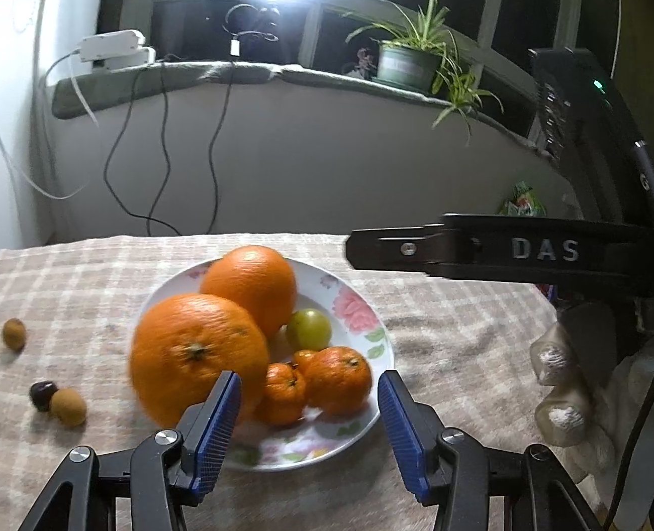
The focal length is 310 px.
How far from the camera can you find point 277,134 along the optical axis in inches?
21.23

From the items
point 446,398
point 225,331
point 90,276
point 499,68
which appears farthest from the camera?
point 499,68

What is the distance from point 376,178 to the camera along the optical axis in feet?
2.175

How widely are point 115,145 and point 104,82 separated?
0.414ft

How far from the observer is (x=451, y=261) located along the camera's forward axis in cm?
8.6

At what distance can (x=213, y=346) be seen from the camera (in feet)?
0.403

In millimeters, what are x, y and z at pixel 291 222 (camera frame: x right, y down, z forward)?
(-77, -94, 667)

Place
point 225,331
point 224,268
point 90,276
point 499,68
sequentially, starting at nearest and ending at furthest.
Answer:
1. point 225,331
2. point 224,268
3. point 90,276
4. point 499,68

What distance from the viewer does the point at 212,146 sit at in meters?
0.505

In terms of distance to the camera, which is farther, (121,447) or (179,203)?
(179,203)

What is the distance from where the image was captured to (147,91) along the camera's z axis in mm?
397

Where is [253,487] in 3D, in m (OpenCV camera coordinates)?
(-0.039, 0.121, 0.134)

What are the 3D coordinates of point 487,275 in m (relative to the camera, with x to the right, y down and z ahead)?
(0.048, 0.002, 0.084)

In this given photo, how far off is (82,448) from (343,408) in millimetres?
130

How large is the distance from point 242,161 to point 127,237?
0.997 feet

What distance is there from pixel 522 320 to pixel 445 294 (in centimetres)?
11.5

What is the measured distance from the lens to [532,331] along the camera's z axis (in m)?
0.309

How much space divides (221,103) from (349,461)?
0.542 m

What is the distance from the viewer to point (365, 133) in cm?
59.1

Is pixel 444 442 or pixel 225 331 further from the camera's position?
pixel 225 331

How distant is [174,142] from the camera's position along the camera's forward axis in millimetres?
468

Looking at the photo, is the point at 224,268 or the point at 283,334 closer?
the point at 224,268

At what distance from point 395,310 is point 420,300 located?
38 millimetres
